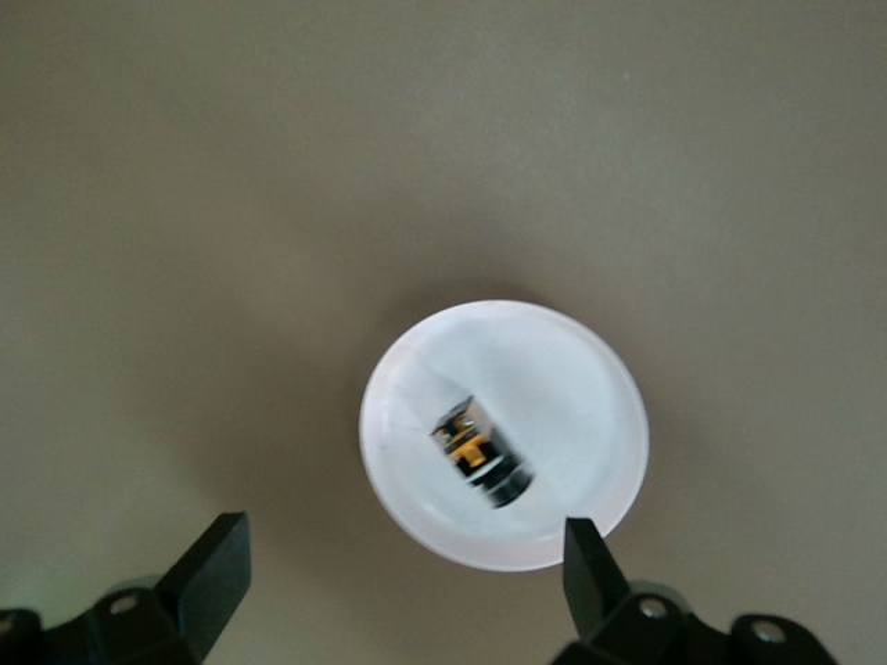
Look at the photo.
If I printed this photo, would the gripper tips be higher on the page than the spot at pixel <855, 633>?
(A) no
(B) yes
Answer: (B) yes
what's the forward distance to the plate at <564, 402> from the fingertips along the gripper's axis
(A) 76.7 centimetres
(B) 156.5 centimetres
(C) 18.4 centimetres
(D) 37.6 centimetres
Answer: (C) 18.4 centimetres
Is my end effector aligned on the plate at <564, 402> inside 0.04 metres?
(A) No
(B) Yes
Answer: (A) No
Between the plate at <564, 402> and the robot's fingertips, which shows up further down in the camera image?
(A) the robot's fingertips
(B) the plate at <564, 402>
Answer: (A) the robot's fingertips
